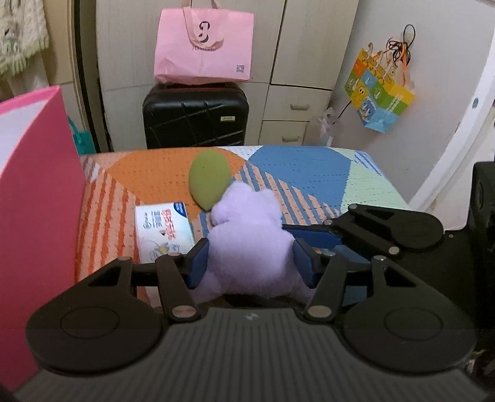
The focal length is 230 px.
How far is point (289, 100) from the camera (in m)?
1.005
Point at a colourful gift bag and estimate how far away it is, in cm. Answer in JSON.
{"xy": [379, 99], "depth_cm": 62.1}
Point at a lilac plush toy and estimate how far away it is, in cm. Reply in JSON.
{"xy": [250, 254], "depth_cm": 14.1}
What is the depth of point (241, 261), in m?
0.139
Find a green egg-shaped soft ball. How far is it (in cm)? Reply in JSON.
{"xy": [210, 169], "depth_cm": 20.5}
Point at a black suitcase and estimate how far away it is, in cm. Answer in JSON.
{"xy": [179, 115], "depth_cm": 67.4}
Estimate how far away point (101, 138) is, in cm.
92.6
